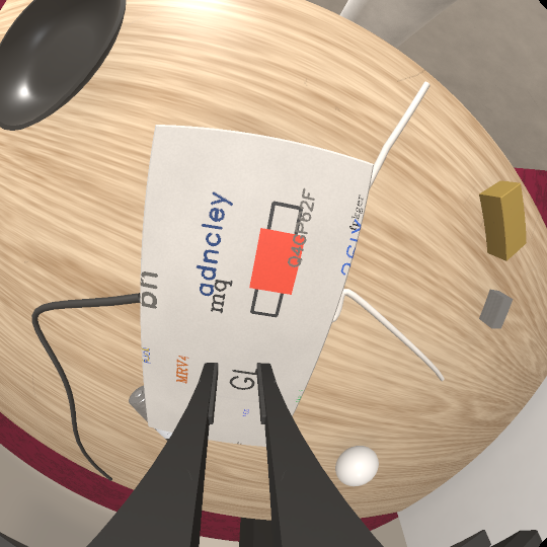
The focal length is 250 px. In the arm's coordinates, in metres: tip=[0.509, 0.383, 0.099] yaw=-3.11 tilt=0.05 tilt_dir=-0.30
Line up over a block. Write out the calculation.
Block: pixel (503, 219)
Going straight down, the gripper lands at: (238, 359)
Error right in the picture ~ 0.168 m
Error up in the picture ~ 0.069 m
Picture right, in the arm's axes = (cos(yaw), sin(yaw)) = (cos(-3.11), sin(-3.11)) = (-1.000, -0.032)
Picture up, in the arm's axes = (-sin(yaw), cos(yaw)) = (0.032, -1.000)
Move = error right * picture right + error up * picture up = 0.168 * (-1.000, -0.032) + 0.069 * (0.032, -1.000) = (-0.166, -0.074) m
Target = tip + move = (0.509, 0.383) + (-0.166, -0.074) = (0.343, 0.309) m
Length of the move = sqrt((-0.166)**2 + (-0.074)**2) = 0.182 m
Lined up before moving (within 0.02 m)? 0.182 >= 0.02, so no
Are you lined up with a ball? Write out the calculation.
Ball: pixel (357, 466)
Going straight down, the gripper lands at: (238, 359)
Error right in the picture ~ 0.105 m
Error up in the picture ~ -0.146 m
Picture right, in the arm's axes = (cos(yaw), sin(yaw)) = (cos(-3.11), sin(-3.11)) = (-1.000, -0.032)
Picture up, in the arm's axes = (-sin(yaw), cos(yaw)) = (0.032, -1.000)
Move = error right * picture right + error up * picture up = 0.105 * (-1.000, -0.032) + (-0.146) * (0.032, -1.000) = (-0.110, 0.143) m
Target = tip + move = (0.509, 0.383) + (-0.110, 0.143) = (0.399, 0.526) m
Length of the move = sqrt((-0.110)**2 + 0.143**2) = 0.180 m
Lined up (within 0.02 m)? 0.180 >= 0.02, so no
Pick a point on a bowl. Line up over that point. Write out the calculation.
Bowl: pixel (56, 65)
Going straight down, the gripper lands at: (238, 359)
Error right in the picture ~ -0.120 m
Error up in the picture ~ 0.162 m
Picture right, in the arm's axes = (cos(yaw), sin(yaw)) = (cos(-3.11), sin(-3.11)) = (-1.000, -0.032)
Picture up, in the arm's axes = (-sin(yaw), cos(yaw)) = (0.032, -1.000)
Move = error right * picture right + error up * picture up = -0.120 * (-1.000, -0.032) + 0.162 * (0.032, -1.000) = (0.125, -0.158) m
Target = tip + move = (0.509, 0.383) + (0.125, -0.158) = (0.634, 0.225) m
Length of the move = sqrt(0.125**2 + (-0.158)**2) = 0.201 m
Lined up before moving (within 0.02 m)? 0.201 >= 0.02, so no
